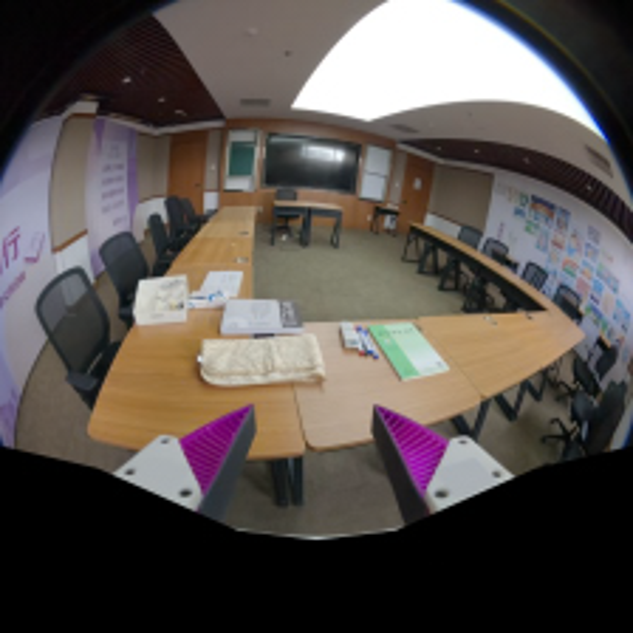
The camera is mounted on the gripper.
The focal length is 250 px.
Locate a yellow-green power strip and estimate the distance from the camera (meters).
I can't answer that: there isn't a yellow-green power strip in the photo.
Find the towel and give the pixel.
(261, 357)
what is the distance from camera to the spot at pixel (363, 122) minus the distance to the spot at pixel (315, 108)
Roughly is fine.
0.7 m, approximately.
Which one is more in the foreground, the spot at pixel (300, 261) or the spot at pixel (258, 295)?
I'd say the spot at pixel (258, 295).
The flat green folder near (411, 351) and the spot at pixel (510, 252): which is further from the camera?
That's the spot at pixel (510, 252).
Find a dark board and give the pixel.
(312, 165)
